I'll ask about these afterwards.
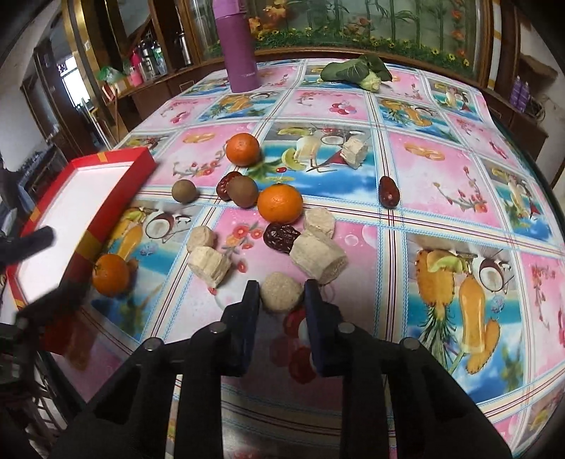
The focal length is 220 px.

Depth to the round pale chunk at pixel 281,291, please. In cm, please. 11.5 centimetres
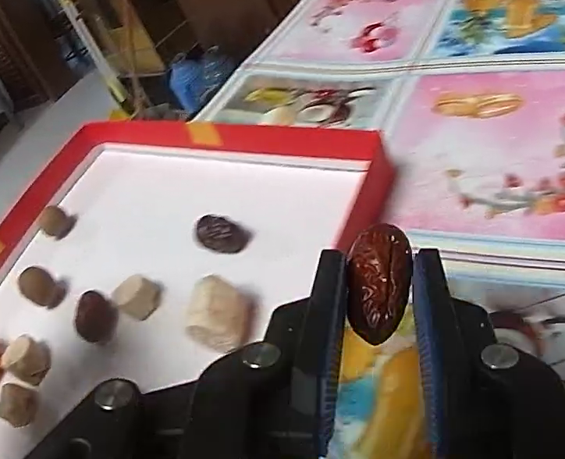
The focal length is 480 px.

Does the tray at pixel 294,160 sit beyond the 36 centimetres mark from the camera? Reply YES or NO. NO
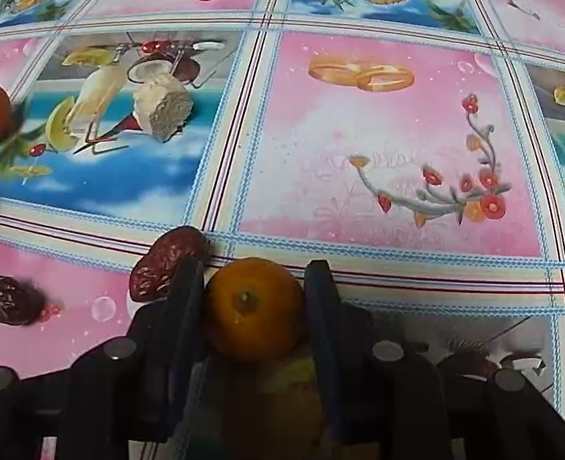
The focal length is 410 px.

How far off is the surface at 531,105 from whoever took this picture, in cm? 18.6 centimetres
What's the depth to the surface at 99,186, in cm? 16.6 centimetres
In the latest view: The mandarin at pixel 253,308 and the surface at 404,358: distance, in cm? 4.7 centimetres
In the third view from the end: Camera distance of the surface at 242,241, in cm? 15.7 centimetres
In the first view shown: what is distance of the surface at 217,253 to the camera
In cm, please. 12.7 centimetres
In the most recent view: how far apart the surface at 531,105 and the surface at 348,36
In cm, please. 11.1 centimetres
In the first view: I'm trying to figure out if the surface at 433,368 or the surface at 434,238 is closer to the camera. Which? The surface at 433,368
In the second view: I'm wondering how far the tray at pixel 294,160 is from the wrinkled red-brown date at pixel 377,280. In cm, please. 16.6 centimetres
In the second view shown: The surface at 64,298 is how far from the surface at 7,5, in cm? 370.0 centimetres
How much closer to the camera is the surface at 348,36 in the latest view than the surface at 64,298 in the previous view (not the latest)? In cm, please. 6.7 centimetres
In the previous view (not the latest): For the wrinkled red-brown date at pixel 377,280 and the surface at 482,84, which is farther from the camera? The surface at 482,84
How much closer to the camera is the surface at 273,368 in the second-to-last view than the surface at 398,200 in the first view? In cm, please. 7.1 centimetres
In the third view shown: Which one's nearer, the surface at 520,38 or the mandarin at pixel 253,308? The mandarin at pixel 253,308
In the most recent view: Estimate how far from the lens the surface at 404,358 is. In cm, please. 8.0 centimetres
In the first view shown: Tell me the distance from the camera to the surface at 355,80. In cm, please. 32.3 centimetres
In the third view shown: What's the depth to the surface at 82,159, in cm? 17.4 centimetres
